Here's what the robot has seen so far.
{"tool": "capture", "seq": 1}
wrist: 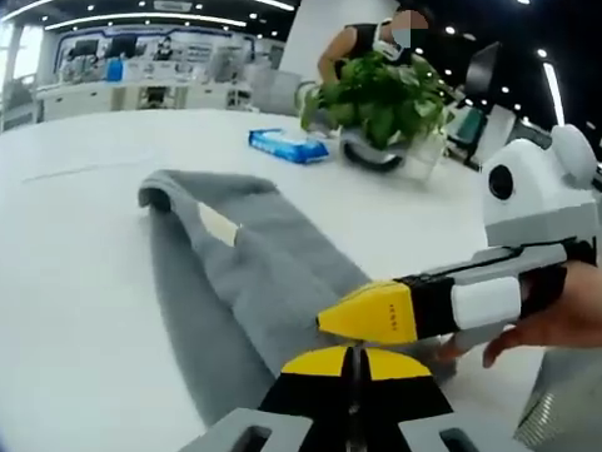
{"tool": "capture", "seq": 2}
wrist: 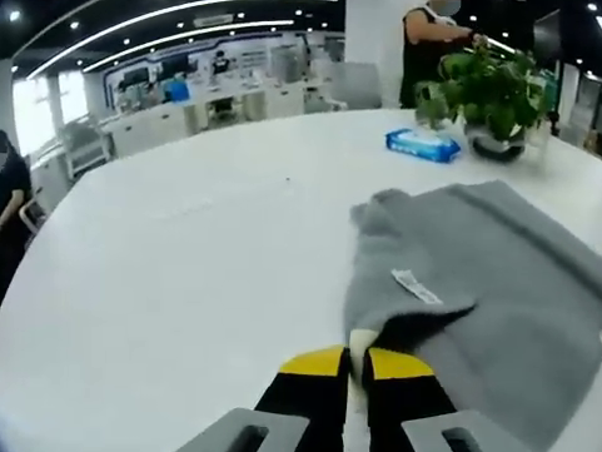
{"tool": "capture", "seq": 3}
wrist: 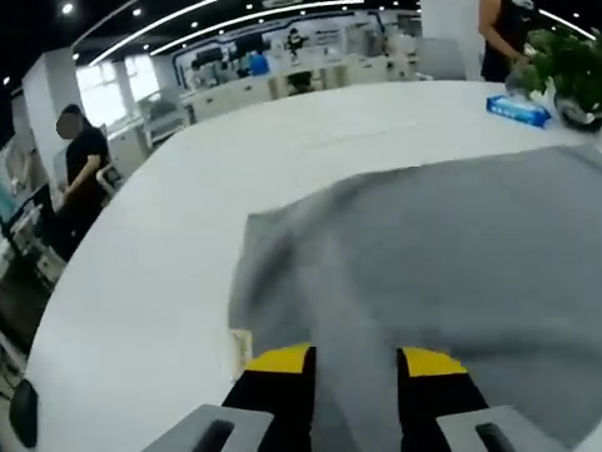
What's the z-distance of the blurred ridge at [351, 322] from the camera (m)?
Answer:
approximately 0.175 m
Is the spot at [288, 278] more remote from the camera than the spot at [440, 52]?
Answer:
no
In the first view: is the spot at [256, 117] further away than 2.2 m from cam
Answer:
no
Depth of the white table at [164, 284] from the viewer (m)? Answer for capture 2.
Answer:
approximately 0.282 m
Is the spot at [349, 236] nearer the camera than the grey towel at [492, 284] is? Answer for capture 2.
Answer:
no
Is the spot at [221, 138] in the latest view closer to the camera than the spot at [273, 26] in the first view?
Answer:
yes
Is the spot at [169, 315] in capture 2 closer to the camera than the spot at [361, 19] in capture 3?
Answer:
yes
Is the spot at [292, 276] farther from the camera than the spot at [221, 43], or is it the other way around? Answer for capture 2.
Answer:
the spot at [221, 43]
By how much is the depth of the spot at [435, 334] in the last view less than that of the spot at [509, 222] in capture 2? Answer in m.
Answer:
0.140 m
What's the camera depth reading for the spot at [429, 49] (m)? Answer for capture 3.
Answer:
approximately 1.779 m
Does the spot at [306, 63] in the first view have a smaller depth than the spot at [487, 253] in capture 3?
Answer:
no
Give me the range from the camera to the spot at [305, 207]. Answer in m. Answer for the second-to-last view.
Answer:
approximately 0.395 m
